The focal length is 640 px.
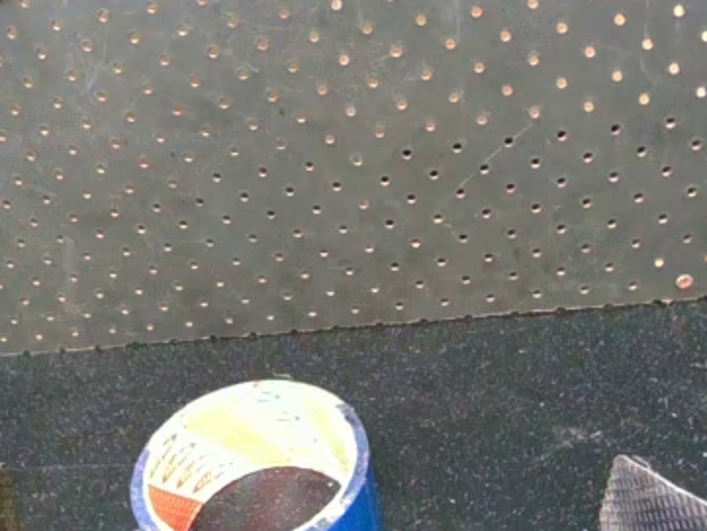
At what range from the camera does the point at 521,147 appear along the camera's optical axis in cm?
33.1

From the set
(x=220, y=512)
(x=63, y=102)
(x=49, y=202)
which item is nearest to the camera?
(x=220, y=512)

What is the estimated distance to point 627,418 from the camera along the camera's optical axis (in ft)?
0.99

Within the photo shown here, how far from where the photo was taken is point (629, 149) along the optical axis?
1.081 ft

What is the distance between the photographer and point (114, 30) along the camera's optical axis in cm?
31.3

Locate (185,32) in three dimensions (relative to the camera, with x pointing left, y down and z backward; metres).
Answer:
(0.083, -0.115, -0.312)

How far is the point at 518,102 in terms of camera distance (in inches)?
12.64

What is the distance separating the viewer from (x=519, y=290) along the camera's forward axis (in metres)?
0.37

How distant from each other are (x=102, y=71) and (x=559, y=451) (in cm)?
28.8

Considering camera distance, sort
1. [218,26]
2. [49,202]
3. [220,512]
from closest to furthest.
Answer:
[220,512] → [218,26] → [49,202]

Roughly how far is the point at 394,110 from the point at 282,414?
15.9cm

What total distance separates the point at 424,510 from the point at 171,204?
208mm

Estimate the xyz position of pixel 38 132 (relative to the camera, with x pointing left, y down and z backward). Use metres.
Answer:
(0.172, -0.073, -0.340)

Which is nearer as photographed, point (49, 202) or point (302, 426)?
point (302, 426)

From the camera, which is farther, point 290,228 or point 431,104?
point 290,228

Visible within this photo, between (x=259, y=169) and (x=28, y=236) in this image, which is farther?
(x=28, y=236)

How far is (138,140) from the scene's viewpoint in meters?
0.34

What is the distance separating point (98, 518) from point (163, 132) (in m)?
0.20

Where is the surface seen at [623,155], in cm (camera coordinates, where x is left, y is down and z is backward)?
(-13.5, -5.5, -33.1)

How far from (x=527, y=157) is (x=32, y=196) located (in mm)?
275

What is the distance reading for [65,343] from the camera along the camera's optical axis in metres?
0.41

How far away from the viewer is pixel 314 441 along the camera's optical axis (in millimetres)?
289

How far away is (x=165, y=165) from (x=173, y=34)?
6.9cm
